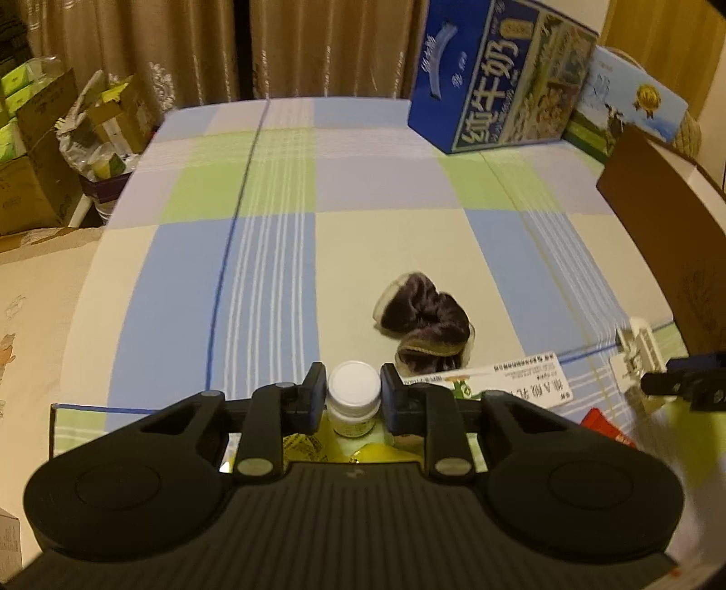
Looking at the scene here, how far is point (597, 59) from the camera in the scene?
35.4cm

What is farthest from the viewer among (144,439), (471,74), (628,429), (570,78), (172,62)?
(172,62)

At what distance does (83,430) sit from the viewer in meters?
0.157

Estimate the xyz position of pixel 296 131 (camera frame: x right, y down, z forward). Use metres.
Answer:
(-0.073, -0.196, 0.389)

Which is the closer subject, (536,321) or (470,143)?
(536,321)

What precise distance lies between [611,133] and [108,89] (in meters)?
1.186

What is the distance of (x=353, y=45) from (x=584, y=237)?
3.937ft

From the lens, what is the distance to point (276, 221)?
0.285 metres

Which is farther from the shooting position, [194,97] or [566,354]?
[194,97]

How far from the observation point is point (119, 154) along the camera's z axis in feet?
2.261

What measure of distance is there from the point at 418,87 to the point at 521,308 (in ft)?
0.990

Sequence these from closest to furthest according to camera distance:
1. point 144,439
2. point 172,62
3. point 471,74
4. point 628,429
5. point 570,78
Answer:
1. point 144,439
2. point 628,429
3. point 471,74
4. point 570,78
5. point 172,62

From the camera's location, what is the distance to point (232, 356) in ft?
0.681

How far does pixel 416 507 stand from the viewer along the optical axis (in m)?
0.050

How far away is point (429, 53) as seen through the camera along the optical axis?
326 millimetres

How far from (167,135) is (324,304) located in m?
0.349

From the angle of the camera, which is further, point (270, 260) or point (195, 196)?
point (195, 196)

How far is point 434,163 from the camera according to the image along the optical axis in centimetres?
36.9

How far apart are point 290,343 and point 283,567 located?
185 mm

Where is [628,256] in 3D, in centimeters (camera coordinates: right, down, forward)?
(33.3, -3.9, 31.3)

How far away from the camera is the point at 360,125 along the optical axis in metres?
0.414

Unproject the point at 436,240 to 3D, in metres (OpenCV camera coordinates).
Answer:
(0.071, -0.042, 0.289)

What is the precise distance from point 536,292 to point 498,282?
37 millimetres
